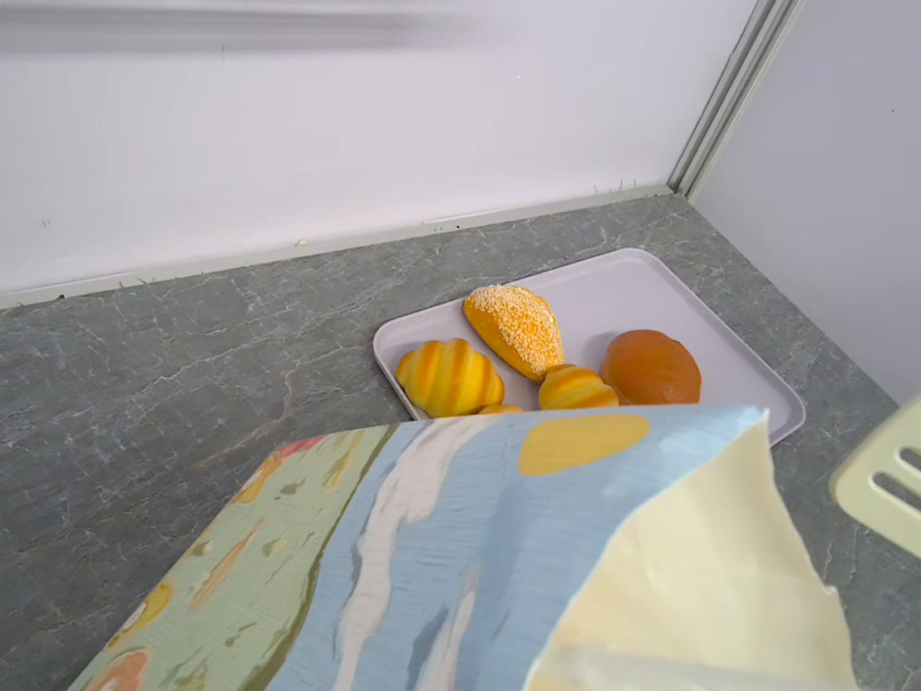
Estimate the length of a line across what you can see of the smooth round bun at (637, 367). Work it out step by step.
Actual size ≈ 8.7 cm
Edge pixels: (603, 367), (697, 367)
Size in pixels = 697 - 603 = 94 px
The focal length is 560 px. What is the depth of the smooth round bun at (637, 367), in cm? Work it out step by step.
Distance = focal length × actual size / size in pixels = 560 × 8.7 / 94 = 51.8 cm
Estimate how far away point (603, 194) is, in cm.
78.2
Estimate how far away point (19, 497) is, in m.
0.376
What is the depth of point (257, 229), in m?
0.557
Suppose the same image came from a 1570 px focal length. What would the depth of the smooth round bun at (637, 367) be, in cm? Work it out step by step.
Distance = focal length × actual size / size in pixels = 1570 × 8.7 / 94 = 145.3 cm
